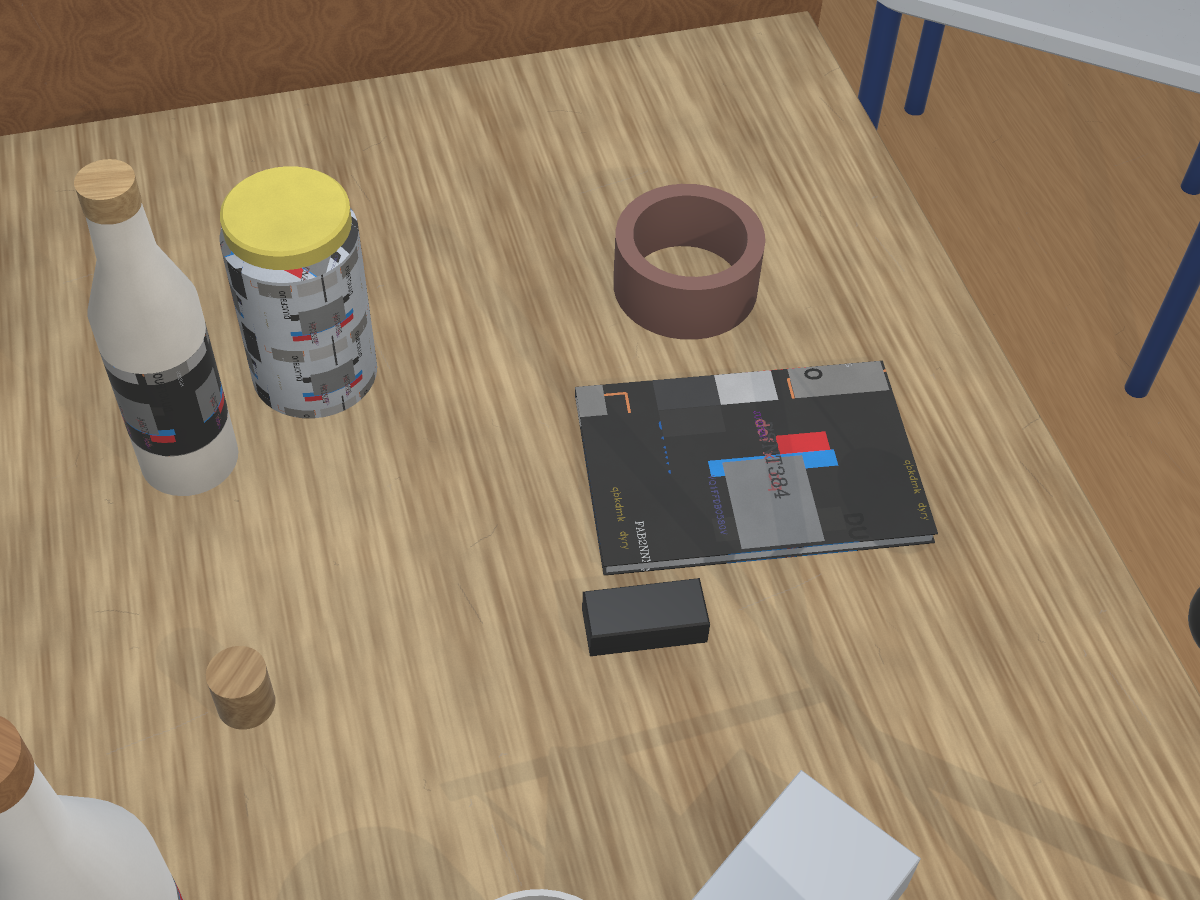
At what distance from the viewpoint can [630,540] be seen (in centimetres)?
92.0

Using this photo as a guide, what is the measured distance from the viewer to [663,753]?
0.848 meters

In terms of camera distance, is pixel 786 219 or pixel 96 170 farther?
pixel 786 219

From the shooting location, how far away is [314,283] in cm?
88.5

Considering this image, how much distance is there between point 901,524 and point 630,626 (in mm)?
184

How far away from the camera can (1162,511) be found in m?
1.725

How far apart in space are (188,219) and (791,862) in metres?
0.621

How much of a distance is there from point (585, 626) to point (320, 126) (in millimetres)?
476

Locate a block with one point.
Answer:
(645,617)

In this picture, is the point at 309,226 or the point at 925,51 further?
the point at 925,51

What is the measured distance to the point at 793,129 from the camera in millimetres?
1164

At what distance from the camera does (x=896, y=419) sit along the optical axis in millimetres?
982

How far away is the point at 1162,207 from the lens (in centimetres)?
202.5

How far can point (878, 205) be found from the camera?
1116 mm

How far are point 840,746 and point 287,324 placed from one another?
1.307 ft

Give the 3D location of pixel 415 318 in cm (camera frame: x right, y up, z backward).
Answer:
(-12.4, 8.8, -103.8)

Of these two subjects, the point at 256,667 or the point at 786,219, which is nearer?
the point at 256,667

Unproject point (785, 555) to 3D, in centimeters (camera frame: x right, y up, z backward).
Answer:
(11.1, -6.3, -92.8)
